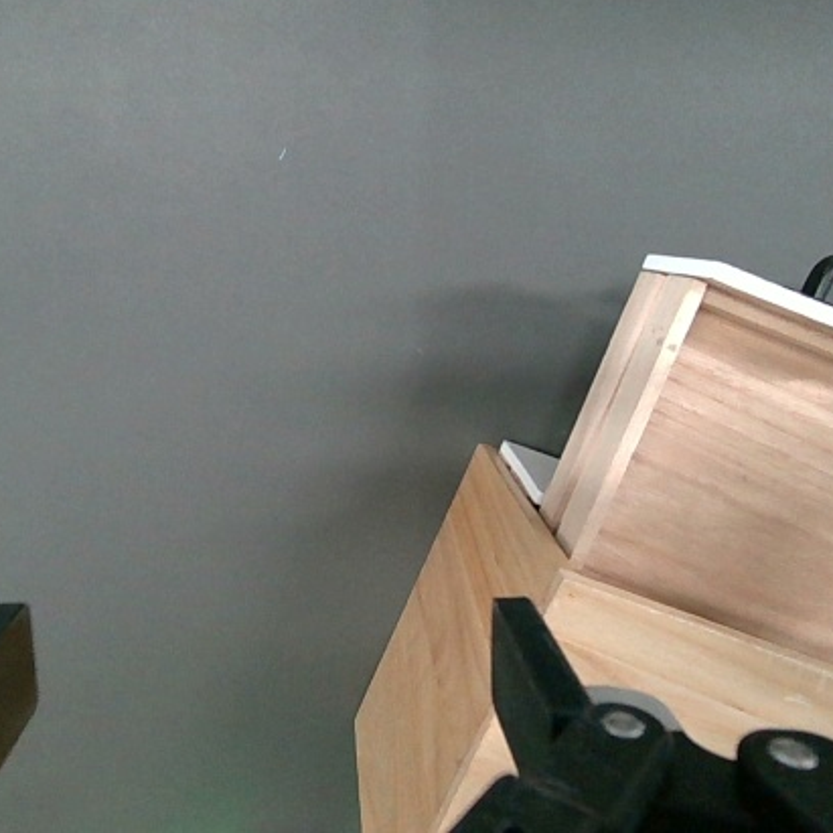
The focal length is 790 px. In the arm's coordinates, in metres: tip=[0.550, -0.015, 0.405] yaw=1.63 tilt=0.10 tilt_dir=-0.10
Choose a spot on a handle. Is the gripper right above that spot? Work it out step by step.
Handle: pixel (829, 266)
Spot straight below the gripper: (311, 334)
Gap right in the image ≈ 0.285 m
Gap up in the image ≈ 0.054 m
Image right, in the arm's axes = (cos(yaw), sin(yaw)) = (cos(1.63), sin(1.63)) = (-0.059, 0.998)
Image up, in the arm's axes = (-sin(yaw), cos(yaw)) = (-0.998, -0.059)
Move = gap right × image right + gap up × image up = 0.285 × (-0.059, 0.998) + 0.054 × (-0.998, -0.059) = (-0.071, 0.281) m
Goal = tip + move = (0.550, -0.015) + (-0.071, 0.281) = (0.479, 0.266) m
Distance to move = √((-0.071)² + 0.281²) = 0.290 m
Lined up (within 0.02 m)? 0.290 ≥ 0.02, so no
